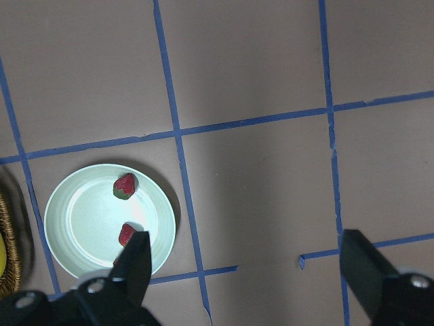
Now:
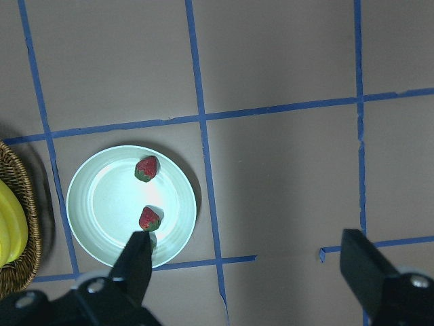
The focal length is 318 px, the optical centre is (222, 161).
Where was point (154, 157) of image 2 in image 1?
[132, 174]
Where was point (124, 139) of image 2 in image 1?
[100, 157]
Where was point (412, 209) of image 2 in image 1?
[386, 213]
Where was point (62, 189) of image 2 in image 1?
[40, 209]
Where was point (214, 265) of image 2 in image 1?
[196, 278]
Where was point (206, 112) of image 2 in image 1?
[181, 127]
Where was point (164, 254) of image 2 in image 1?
hidden
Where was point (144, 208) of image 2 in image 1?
[124, 225]
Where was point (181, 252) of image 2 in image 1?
[163, 266]
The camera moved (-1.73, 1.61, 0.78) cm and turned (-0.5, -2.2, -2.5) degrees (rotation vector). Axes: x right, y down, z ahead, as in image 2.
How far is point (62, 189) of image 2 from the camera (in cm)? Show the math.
In image 1: (40, 209)
Lens distortion: small
Without the rotation = (40, 209) rotated by (0.5, 2.2, 2.5) degrees = (54, 198)
Parallax in y = 198 − 189 = 9 px, too small to triangulate
Depth ≈ 49.8 cm
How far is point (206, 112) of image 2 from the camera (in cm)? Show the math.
In image 1: (181, 127)
Lens distortion: small
Without the rotation = (181, 127) rotated by (0.5, 2.2, 2.5) degrees = (195, 123)
Parallax in x = 195 − 206 = -11 px
Pixels from centre = 195 − 222 = -27 px
Depth = (focal length × move right − pixels from centre × move ahead) ÷ parallax = (318 × (-1.73) − (-27) × 0.78) ÷ (-11) = (-550.14 − (-21.06)) ÷ (-11) = -529.08 ÷ (-11) = 48.1 cm
